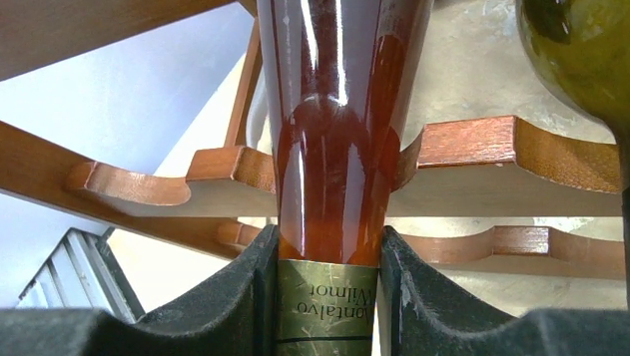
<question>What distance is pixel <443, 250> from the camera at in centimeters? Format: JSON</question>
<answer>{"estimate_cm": 23.8}</answer>
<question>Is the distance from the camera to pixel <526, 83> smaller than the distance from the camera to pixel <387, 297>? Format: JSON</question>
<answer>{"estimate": false}</answer>
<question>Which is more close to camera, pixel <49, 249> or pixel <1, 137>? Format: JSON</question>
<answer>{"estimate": "pixel <1, 137>"}</answer>
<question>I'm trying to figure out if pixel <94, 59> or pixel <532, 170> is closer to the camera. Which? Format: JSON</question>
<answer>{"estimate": "pixel <532, 170>"}</answer>
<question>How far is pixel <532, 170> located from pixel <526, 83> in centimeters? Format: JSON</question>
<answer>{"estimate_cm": 19.3}</answer>
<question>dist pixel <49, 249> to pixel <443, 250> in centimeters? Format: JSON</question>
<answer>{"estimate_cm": 43.3}</answer>
